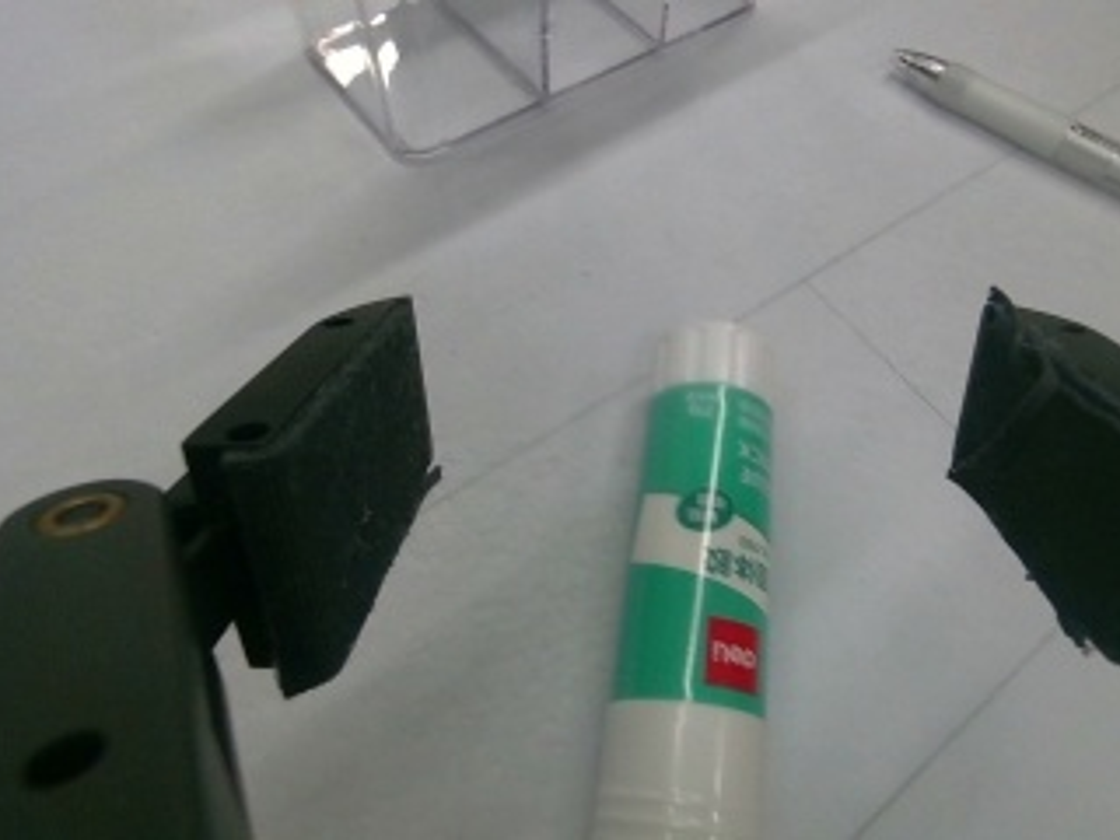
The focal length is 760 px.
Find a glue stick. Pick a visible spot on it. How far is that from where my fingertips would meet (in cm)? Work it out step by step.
Where the fingertips would meet: pixel (677, 387), depth ≈ 10.8 cm
Glue stick: pixel (684, 726), depth ≈ 11.2 cm
Ahead = object depth - fingertip depth = 11.2 - 10.8 = 0.4 cm
Right of the fingertips ≈ 0.1 cm
Down from the fingertips ≈ 5.0 cm
Straight-line distance = √(ahead² + right² + down²) = √(0.4² + 0.1² + 5.0²) = 5.0 cm
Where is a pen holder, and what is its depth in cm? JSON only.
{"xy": [439, 64], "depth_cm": 21.2}
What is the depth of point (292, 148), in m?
0.192
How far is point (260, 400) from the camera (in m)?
0.079
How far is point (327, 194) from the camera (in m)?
0.186
